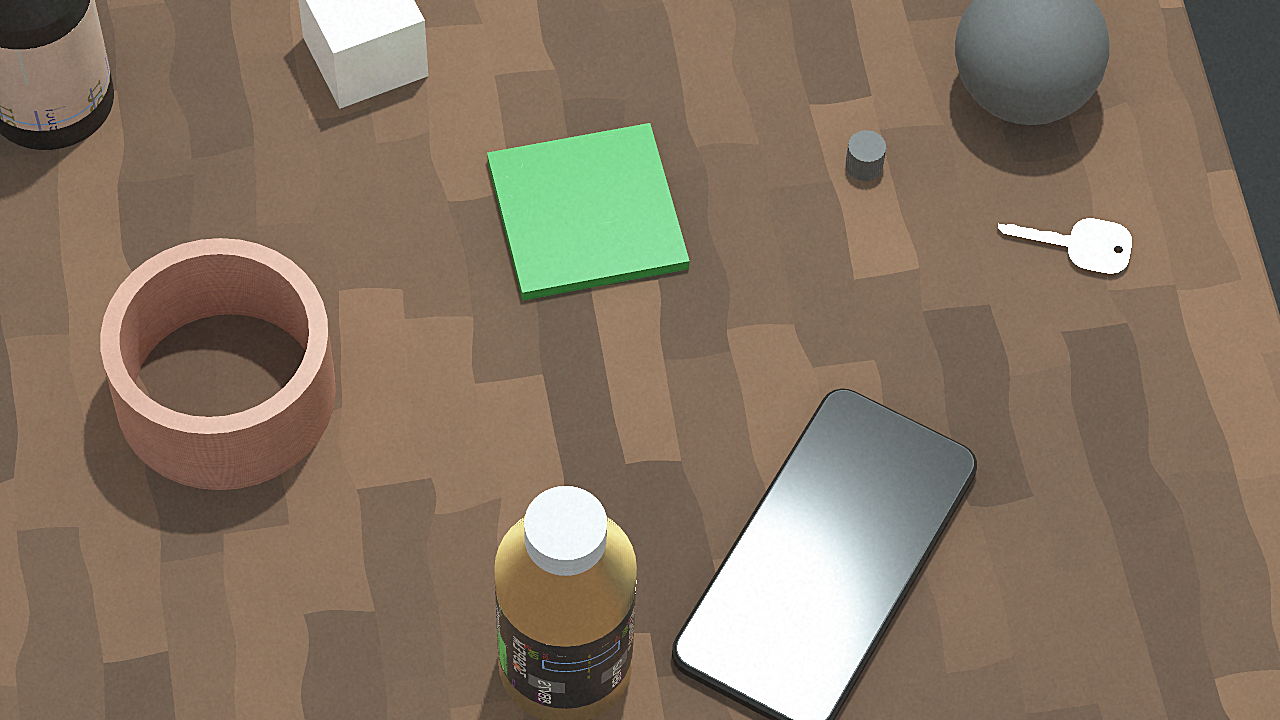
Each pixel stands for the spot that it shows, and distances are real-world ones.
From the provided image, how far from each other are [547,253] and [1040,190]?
8.57 inches

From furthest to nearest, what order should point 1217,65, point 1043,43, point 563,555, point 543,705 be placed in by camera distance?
point 1217,65, point 1043,43, point 543,705, point 563,555

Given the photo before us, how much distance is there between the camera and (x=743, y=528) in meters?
1.231

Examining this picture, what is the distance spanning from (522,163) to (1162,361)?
28.7cm

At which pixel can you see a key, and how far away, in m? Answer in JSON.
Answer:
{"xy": [1084, 245], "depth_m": 1.306}

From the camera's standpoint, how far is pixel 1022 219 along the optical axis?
1.317m

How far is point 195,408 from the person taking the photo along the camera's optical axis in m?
1.261

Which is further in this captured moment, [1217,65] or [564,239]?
[1217,65]

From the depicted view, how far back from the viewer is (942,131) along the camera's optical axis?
4.392ft

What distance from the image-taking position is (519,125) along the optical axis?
133.5cm

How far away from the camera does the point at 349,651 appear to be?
1208mm

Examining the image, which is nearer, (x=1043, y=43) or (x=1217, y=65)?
(x=1043, y=43)

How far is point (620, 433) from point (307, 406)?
0.131 metres

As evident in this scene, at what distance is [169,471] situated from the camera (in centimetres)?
123.8

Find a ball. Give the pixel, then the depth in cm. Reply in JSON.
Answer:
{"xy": [1032, 56], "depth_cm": 128.9}

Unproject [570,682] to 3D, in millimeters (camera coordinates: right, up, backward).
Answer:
(-27, -123, -1160)

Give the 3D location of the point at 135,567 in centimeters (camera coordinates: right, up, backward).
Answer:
(-20.3, -8.4, -122.4)

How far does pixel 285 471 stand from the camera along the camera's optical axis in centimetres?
124.7

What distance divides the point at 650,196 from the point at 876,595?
0.689 ft
